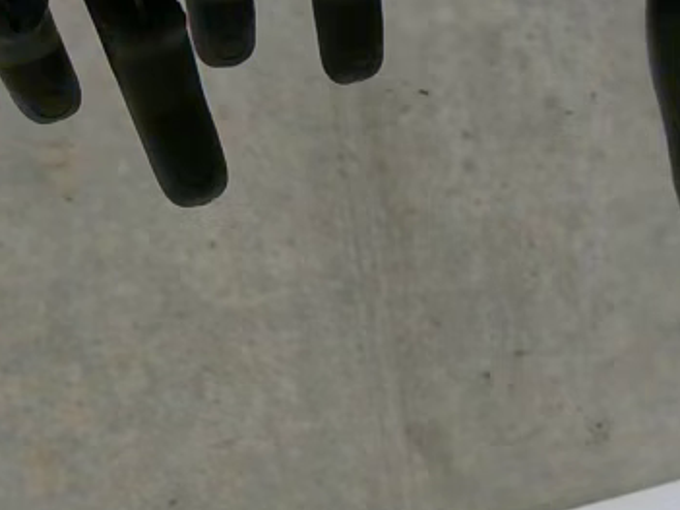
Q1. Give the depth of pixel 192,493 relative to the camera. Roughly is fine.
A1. Estimated at 67 centimeters.

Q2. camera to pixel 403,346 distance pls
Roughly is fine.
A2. 71 centimeters or so.

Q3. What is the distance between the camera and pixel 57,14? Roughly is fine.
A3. I'd estimate 64 centimeters.

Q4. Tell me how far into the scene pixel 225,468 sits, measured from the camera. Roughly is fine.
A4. 67 centimeters or so.

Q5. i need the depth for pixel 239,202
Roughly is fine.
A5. It's about 67 centimeters away.

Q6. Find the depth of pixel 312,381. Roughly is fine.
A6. Depth: 69 centimeters.

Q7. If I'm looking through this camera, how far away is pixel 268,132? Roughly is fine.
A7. It's about 68 centimeters away.

